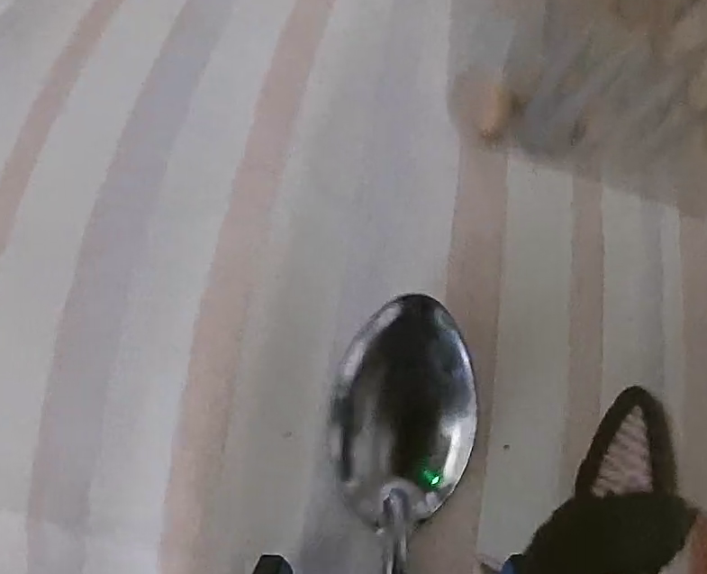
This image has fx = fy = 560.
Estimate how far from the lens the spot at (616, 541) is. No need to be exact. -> about 4 in
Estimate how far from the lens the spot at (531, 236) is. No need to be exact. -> about 5 in
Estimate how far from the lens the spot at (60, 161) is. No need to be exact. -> about 5 in
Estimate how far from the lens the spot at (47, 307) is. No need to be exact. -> about 5 in
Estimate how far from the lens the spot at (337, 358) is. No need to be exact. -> about 5 in
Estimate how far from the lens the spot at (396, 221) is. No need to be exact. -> about 5 in
